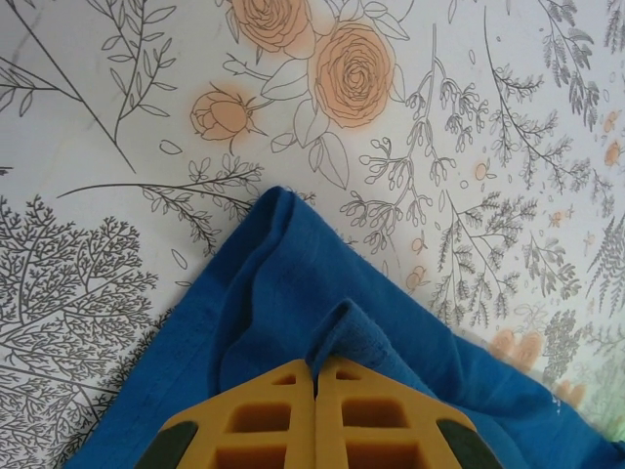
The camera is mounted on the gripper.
Prompt: Give me the range from the camera to the spot at pixel x=542, y=198. Roughly is fine.
Response: 25 centimetres

Prompt: Please tell me the depth of the spot at pixel x=480, y=364 as seen from the camera. Roughly is fine.
Response: 24 centimetres

Prompt: What depth would a depth sensor at the camera report for the spot at pixel x=565, y=282? Roughly is fine.
Response: 30 centimetres

